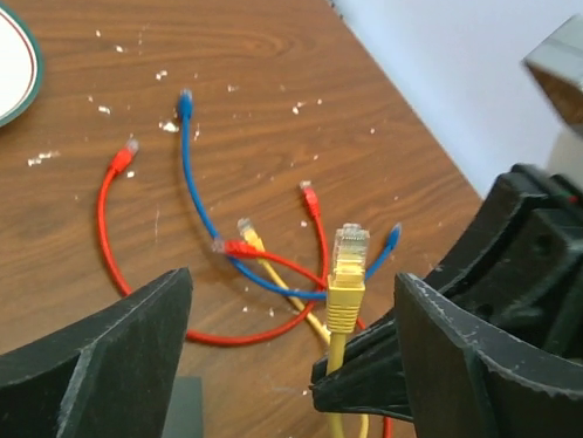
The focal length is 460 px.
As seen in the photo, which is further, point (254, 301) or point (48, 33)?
point (48, 33)

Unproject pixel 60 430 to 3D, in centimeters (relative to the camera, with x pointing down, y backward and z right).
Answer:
(3.3, -7.3, -3.6)

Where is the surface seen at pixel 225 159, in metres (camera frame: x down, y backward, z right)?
(-0.063, -0.486, -0.069)

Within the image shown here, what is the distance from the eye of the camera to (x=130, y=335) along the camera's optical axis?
0.100 meters

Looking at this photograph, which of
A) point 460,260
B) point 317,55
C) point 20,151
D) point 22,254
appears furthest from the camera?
point 317,55

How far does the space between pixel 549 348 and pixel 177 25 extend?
552 millimetres

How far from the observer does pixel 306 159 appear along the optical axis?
554mm

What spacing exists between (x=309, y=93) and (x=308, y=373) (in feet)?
1.266

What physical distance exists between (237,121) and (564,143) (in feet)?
1.323

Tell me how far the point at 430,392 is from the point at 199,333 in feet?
0.946

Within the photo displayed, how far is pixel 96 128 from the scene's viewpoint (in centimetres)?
42.6

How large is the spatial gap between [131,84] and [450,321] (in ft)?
1.498

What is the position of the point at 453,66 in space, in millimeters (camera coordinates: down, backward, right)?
(-263, -762, 279)

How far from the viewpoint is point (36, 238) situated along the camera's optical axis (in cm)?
34.9

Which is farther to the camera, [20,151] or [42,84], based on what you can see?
[42,84]

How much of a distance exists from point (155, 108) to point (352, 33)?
1.543 ft

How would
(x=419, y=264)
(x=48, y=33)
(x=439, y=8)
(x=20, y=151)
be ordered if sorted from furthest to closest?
(x=439, y=8), (x=419, y=264), (x=48, y=33), (x=20, y=151)

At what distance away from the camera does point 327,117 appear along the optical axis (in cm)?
62.4

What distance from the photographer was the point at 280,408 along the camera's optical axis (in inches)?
14.70

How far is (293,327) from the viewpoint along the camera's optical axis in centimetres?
42.0

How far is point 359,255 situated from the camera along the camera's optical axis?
16.5cm

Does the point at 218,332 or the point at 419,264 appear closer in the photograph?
the point at 218,332

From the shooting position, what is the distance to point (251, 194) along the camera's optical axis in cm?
47.9
